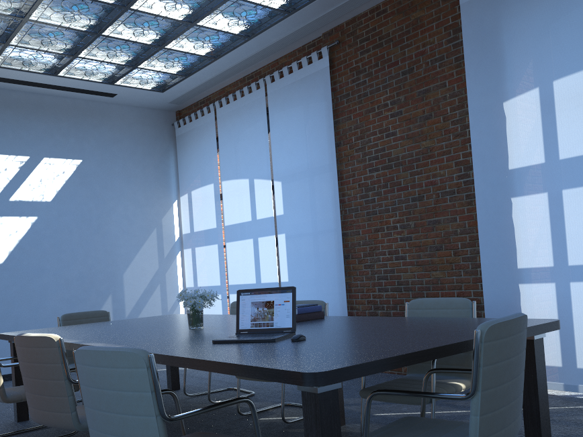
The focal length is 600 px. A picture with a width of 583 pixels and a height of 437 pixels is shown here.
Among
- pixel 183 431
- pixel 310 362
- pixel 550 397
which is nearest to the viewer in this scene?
pixel 310 362

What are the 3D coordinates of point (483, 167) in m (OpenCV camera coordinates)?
(1.75, -0.46, 5.41)

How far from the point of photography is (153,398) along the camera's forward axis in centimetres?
225

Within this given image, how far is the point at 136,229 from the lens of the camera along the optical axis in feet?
30.9

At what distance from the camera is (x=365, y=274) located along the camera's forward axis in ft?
21.9

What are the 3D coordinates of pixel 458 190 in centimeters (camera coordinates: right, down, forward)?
(161, -27, 571)

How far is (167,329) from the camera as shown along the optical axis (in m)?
4.53

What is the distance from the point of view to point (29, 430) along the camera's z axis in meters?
4.97

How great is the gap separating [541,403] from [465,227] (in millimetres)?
2710

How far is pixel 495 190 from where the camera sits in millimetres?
5309

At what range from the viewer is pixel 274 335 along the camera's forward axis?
3.24 meters

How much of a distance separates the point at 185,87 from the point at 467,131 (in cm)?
473

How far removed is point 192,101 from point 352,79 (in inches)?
140

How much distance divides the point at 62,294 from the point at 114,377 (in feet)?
22.2

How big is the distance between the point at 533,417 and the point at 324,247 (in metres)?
4.15

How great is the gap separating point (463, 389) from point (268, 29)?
4.88 metres

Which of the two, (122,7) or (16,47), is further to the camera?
(16,47)

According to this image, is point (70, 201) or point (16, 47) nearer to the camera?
point (16, 47)

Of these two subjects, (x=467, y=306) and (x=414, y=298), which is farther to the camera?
(x=414, y=298)

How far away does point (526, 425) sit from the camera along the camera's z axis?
3137 millimetres

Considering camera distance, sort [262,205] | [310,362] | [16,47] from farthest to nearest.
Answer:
1. [262,205]
2. [16,47]
3. [310,362]

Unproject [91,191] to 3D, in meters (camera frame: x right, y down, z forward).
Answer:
(-2.99, -0.40, 9.06)

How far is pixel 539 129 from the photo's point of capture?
16.4ft
